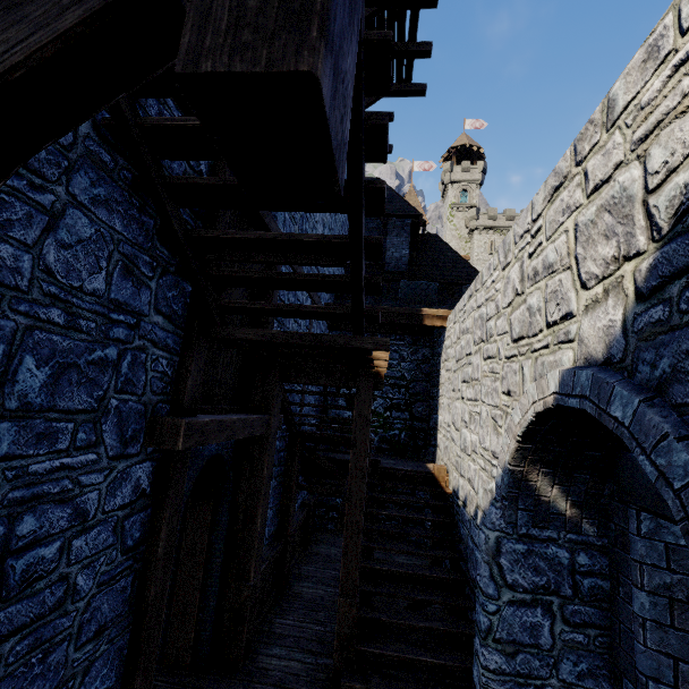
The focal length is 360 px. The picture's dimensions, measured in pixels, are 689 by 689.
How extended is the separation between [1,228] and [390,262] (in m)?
14.8

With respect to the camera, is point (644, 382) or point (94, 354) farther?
point (94, 354)

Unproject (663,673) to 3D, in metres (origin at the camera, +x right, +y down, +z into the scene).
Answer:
(2.77, 2.85, 3.19)

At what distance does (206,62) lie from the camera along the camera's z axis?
0.57m

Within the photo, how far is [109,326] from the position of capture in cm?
256

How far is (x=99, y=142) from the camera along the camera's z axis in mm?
2340

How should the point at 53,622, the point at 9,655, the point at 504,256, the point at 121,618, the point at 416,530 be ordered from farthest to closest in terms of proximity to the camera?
the point at 416,530
the point at 504,256
the point at 121,618
the point at 53,622
the point at 9,655

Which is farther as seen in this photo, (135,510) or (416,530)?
(416,530)

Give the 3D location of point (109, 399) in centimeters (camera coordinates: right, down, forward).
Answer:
(-169, 39, 262)

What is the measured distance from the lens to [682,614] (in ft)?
10.4

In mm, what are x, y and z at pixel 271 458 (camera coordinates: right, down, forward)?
(-1073, 1676, 5399)

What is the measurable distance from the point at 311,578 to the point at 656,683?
5.68m

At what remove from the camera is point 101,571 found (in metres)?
2.69

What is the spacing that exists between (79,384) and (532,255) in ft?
14.1

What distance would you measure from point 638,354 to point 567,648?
3.56 metres

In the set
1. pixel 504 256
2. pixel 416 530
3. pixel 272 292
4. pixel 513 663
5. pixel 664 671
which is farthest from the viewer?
pixel 416 530

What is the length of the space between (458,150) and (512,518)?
67732 mm

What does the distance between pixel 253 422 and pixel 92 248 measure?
2.82m

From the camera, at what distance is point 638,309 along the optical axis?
221 cm

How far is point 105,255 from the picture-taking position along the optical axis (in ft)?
8.12

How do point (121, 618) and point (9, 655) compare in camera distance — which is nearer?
point (9, 655)

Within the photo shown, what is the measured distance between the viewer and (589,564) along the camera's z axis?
3943mm

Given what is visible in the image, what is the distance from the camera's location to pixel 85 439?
2.44 m
